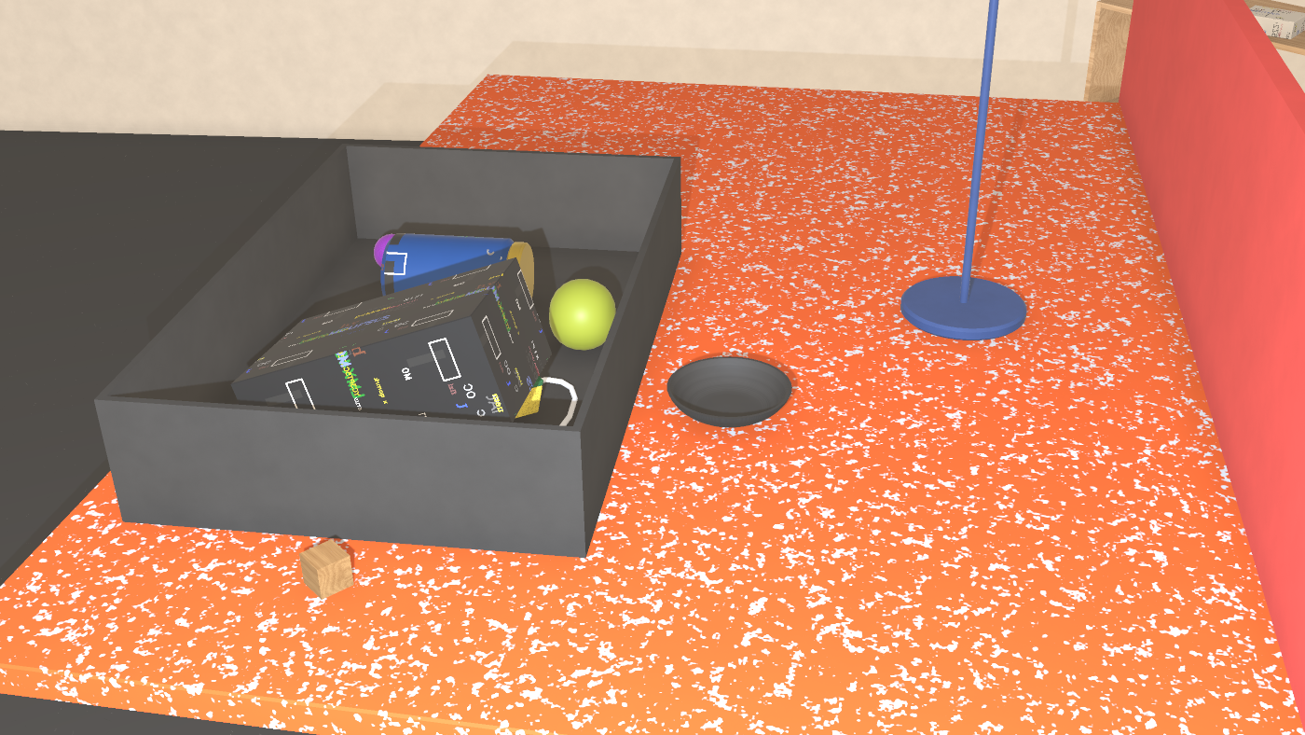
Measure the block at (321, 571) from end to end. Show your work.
Actual span ≈ 4.1 cm
Edges: (303, 579), (350, 559)
Span in pixels = √((350 - 303)² + (579 - 559)²) = 51 px
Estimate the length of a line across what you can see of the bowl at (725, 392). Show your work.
Actual span ≈ 11.7 cm
Edges: (667, 392), (790, 392)
Span in pixels = 790 - 667 = 123 px
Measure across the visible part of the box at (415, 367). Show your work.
Actual span ≈ 23.9 cm
Edges: (281, 407), (542, 331)
Span in pixels = √((542 - 281)² + (407 - 331)²) = 272 px
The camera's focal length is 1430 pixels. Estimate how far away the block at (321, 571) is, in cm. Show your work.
Depth = focal length × actual span / span in pixels = 1430 × 4.1 / 51 = 115.0 cm
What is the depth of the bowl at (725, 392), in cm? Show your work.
Depth = focal length × actual span / span in pixels = 1430 × 11.7 / 123 = 136.0 cm
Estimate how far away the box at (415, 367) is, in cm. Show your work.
Depth = focal length × actual span / span in pixels = 1430 × 23.9 / 272 = 125.7 cm
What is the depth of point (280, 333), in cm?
150.4
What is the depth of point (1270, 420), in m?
1.13
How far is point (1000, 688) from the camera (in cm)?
101.4
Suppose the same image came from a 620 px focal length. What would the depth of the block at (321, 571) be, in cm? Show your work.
Depth = focal length × actual span / span in pixels = 620 × 4.1 / 51 = 49.8 cm
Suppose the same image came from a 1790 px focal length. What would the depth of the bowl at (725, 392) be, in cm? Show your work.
Depth = focal length × actual span / span in pixels = 1790 × 11.7 / 123 = 170.3 cm
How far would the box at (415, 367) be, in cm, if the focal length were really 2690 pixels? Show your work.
Depth = focal length × actual span / span in pixels = 2690 × 23.9 / 272 = 236.4 cm
